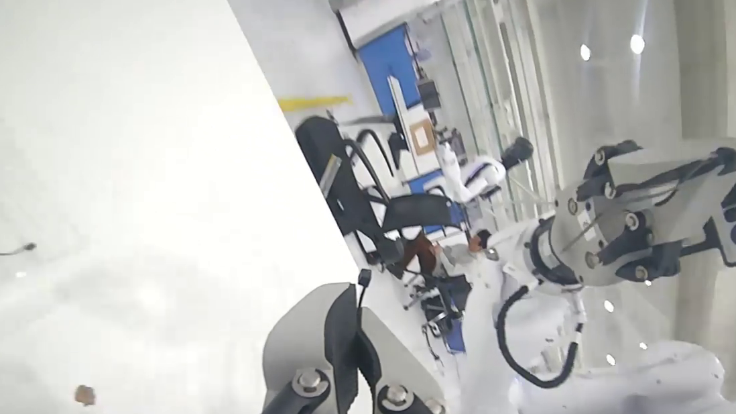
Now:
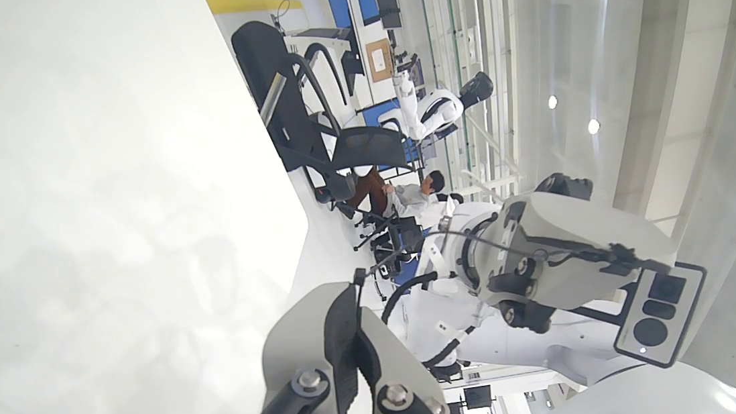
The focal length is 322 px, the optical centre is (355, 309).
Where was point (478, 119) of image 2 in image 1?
[522, 179]
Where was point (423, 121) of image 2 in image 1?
[467, 186]
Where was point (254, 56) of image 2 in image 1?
[313, 141]
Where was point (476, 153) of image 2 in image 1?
[523, 211]
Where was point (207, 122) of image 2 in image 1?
[278, 194]
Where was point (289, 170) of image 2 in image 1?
[344, 233]
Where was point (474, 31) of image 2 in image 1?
[511, 102]
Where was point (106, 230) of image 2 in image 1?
[201, 277]
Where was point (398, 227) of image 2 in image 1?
[448, 285]
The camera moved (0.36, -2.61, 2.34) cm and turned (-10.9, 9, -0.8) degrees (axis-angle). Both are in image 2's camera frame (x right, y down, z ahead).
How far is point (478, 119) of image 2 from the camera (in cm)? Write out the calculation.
Match in image 1: (522, 179)
Lens distortion: small
Without the rotation = (522, 179) rotated by (10.9, -9, 0.8) degrees = (477, 115)
Shift in y = 115 - 119 = -4 px, too small to triangulate
Estimated depth ~ 583.2 cm
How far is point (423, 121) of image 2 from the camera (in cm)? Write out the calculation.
Match in image 1: (467, 186)
Lens distortion: small
Without the rotation = (467, 186) rotated by (10.9, -9, 0.8) degrees = (423, 118)
Shift in y = 118 - 121 = -3 px, too small to triangulate
Estimated depth ~ 225.8 cm
